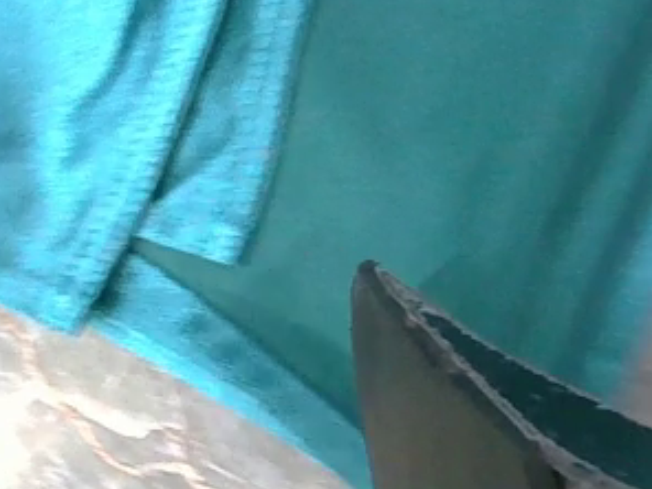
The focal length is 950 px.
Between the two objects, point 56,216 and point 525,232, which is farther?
point 56,216

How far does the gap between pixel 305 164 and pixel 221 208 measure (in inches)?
0.80

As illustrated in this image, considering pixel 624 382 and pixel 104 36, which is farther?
pixel 104 36

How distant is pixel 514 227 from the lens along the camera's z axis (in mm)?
179

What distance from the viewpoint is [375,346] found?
13.5 centimetres

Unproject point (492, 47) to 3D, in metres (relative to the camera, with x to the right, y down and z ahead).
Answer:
(0.029, -0.036, 0.176)

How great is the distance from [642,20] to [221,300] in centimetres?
9.4

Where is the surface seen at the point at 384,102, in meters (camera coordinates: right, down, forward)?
(0.010, -0.027, 0.184)

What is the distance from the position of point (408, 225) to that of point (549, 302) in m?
0.028

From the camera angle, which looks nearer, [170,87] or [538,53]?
[538,53]

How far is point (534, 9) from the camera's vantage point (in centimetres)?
17.3

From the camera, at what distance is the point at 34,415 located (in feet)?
0.724

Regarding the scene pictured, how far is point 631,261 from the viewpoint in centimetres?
17.3

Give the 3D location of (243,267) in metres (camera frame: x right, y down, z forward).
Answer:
(-0.018, 0.005, 0.196)

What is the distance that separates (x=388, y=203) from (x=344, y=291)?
0.019 metres

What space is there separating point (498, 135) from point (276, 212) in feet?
0.149

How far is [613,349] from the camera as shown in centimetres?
17.6

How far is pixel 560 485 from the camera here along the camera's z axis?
7.6 centimetres

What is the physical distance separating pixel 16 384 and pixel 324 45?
0.358 ft

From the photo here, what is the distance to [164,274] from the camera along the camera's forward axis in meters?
0.202

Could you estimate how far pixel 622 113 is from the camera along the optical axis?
6.73 inches
